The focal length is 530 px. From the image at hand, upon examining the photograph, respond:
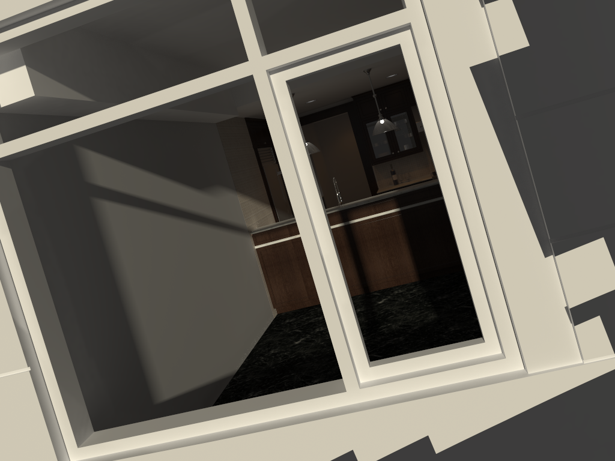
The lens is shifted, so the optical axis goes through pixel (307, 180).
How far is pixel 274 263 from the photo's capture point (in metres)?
6.53

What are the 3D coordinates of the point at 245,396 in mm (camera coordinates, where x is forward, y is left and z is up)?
(4417, 513, -1801)

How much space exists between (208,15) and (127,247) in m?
1.82

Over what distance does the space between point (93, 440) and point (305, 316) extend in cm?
362

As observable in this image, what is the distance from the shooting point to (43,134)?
2.62 meters

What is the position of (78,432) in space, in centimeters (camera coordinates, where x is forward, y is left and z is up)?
(277, 120, -132)

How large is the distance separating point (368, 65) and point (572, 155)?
4130 millimetres

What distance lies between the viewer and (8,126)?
9.97 feet

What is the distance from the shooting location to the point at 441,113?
2308 mm

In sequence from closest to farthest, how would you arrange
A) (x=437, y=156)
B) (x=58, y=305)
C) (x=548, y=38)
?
(x=548, y=38) < (x=437, y=156) < (x=58, y=305)

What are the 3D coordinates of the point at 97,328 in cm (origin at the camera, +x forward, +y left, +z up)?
(330, 131, -92)

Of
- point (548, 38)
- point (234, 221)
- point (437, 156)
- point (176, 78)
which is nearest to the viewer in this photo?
point (548, 38)

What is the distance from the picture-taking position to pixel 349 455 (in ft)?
7.93

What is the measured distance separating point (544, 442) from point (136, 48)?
147 inches

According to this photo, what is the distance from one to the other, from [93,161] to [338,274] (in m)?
2.15

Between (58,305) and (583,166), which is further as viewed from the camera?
(58,305)

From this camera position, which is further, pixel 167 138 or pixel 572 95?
pixel 167 138

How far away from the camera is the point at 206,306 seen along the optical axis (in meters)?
4.83

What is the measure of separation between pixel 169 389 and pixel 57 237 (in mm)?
1460

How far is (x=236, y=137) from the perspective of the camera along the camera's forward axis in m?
7.02

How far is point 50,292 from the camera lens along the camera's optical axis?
286cm

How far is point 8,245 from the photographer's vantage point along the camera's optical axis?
2.70m

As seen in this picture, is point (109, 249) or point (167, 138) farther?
point (167, 138)
